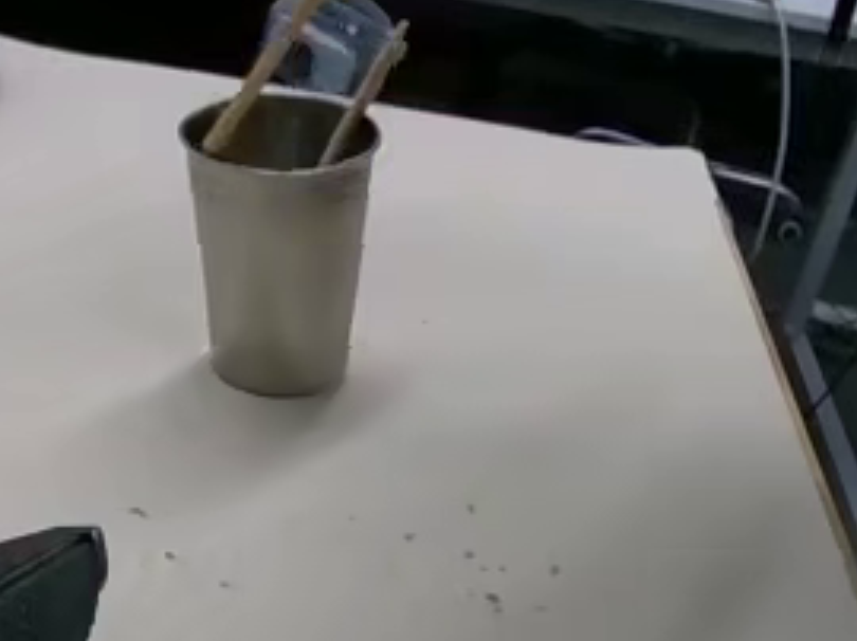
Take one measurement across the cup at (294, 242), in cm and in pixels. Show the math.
Real size ~ 10.4 cm
Edge pixels: (273, 92), (315, 390)
Apparent size = sqrt((315 - 273)**2 + (390 - 92)**2) = 301 px
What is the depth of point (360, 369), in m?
0.439
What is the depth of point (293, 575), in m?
0.341
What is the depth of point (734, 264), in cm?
59.2
